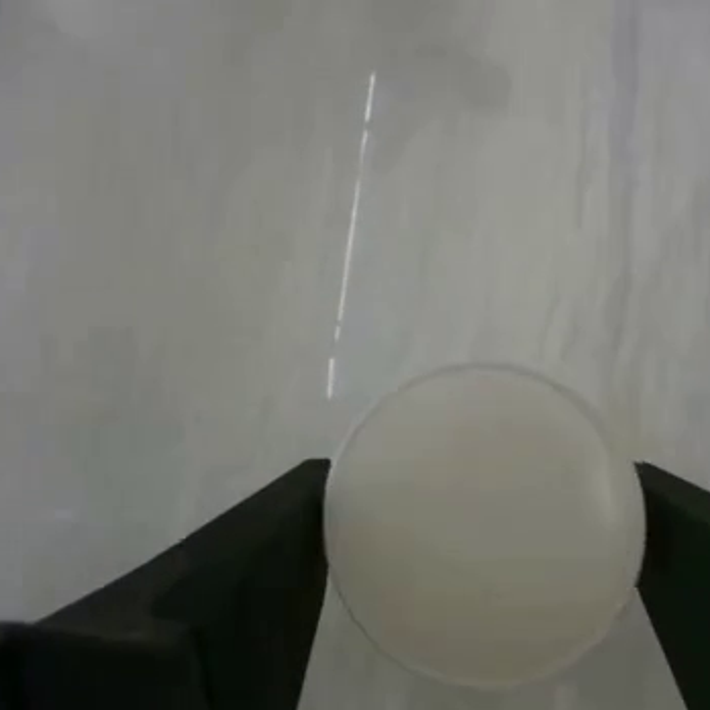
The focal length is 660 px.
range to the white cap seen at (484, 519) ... 3 inches
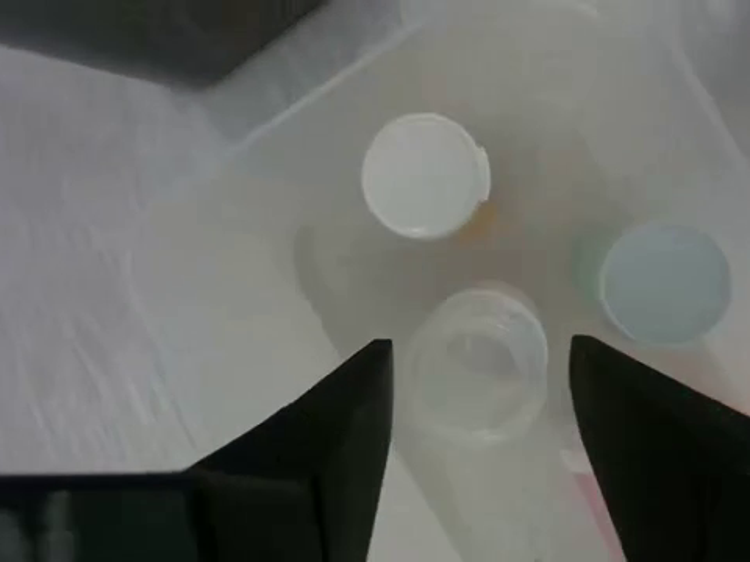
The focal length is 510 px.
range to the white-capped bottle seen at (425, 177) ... 4 inches
